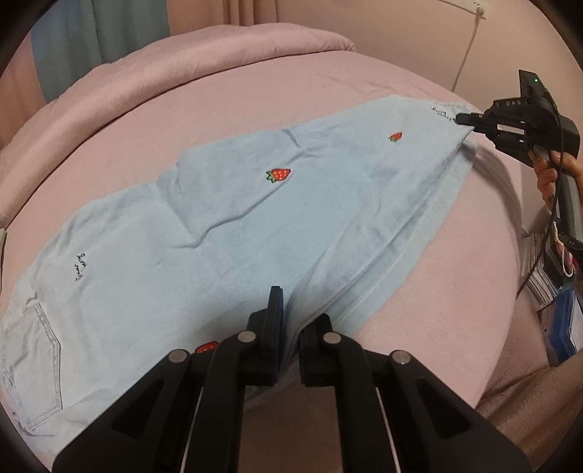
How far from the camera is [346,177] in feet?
0.53

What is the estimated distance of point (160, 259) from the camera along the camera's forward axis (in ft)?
0.42

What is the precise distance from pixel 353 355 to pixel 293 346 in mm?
30

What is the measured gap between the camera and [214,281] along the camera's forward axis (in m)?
0.12

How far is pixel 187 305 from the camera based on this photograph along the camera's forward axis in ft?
0.37

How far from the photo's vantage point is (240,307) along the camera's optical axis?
0.11m

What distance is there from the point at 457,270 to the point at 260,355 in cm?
15.5

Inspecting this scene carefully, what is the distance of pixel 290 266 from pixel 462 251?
0.14m

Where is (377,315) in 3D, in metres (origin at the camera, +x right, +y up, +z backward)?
(0.048, -0.045, -0.121)

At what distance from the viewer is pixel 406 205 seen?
143 mm

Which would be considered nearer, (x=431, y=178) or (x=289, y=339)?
(x=289, y=339)

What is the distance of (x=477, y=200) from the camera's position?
17.6 centimetres

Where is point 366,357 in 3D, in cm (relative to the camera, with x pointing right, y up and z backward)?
(2.3, -4.0, -6.4)

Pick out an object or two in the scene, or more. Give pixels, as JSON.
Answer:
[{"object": "pink bed", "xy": [255, 91]}]

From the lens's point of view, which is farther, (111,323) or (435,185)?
(435,185)

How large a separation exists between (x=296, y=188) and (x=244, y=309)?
0.296 feet

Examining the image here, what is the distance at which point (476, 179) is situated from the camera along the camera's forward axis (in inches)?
7.56
